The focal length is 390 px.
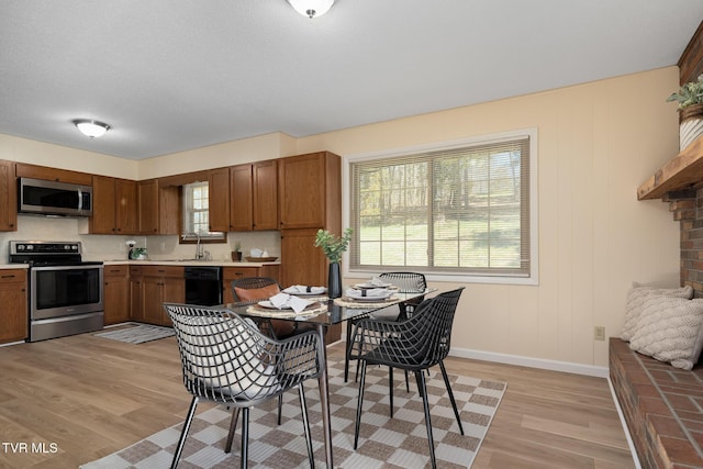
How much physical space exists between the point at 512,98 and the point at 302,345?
3.15 meters

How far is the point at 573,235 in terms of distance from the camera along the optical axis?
341 centimetres

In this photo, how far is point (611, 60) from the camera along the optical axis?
9.82 ft

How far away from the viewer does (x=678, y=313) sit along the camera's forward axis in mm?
2311

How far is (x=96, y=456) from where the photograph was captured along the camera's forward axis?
2.09m

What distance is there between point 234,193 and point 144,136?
1337mm

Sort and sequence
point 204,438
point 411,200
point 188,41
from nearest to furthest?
point 204,438
point 188,41
point 411,200

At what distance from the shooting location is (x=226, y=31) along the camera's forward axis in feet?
8.45

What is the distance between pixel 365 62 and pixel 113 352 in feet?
12.7

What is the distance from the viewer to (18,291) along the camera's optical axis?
459cm

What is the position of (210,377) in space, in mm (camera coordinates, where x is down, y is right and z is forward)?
(587, -580, 1618)

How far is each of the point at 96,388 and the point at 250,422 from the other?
1.51 meters

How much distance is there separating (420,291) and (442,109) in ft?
6.99

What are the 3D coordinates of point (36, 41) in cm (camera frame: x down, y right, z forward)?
(-131, -213, 267)

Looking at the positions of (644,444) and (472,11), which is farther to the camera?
(472,11)

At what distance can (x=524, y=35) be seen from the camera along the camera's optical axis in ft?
8.69

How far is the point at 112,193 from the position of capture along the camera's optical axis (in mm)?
5934

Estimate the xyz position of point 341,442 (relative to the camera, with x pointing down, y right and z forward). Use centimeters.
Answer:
(117, -6, 221)

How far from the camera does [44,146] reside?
5.25 m

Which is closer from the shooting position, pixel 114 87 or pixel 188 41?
pixel 188 41

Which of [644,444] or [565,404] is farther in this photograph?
[565,404]

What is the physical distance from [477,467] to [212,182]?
4.65 m

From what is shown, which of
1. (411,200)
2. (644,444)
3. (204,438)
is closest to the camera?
(644,444)
